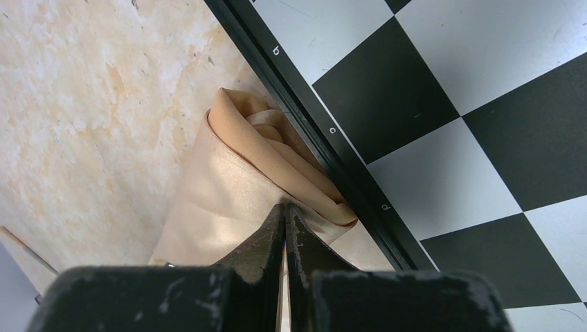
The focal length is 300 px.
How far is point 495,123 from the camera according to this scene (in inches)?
3.33

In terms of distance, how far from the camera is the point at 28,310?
2.263 ft

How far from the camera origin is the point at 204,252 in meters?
0.194

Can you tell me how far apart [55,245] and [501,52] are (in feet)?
1.856

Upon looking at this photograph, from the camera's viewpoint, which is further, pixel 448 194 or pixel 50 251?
pixel 50 251

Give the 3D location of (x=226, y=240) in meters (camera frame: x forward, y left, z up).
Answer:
(0.177, 0.040, -0.043)

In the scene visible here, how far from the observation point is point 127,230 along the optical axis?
0.947 feet

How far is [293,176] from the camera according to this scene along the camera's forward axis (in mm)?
134

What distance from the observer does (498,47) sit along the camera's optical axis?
0.077 m

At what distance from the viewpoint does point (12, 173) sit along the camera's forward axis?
0.388m

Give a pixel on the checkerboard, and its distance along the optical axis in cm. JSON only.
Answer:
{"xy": [450, 104], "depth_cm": 8.8}

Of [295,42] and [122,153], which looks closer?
[295,42]

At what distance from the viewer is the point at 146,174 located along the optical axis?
0.750 ft

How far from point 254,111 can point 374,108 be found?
0.211 feet

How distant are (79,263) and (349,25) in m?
0.483

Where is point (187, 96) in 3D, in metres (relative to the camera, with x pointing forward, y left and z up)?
(0.171, 0.061, 0.041)

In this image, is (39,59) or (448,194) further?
(39,59)
